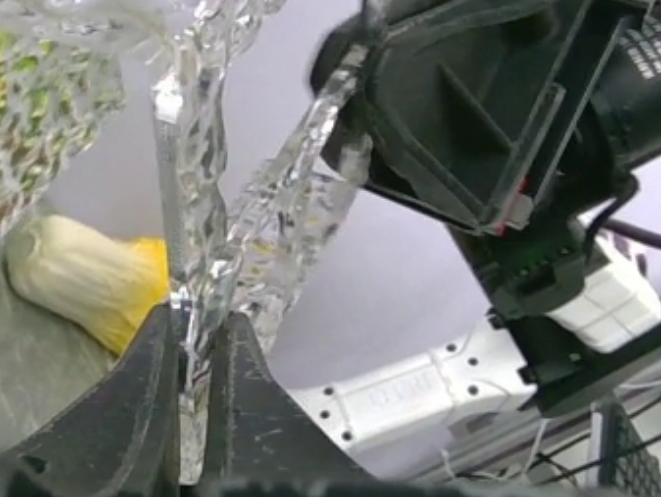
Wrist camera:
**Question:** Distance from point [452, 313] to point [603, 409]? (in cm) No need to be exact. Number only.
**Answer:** 17

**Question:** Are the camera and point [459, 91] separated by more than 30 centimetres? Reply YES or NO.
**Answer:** NO

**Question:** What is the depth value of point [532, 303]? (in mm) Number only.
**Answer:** 378

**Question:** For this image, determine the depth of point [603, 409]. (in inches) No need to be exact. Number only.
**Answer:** 31

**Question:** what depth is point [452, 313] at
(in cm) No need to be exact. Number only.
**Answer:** 85

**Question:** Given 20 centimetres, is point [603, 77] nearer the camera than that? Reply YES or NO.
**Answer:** NO

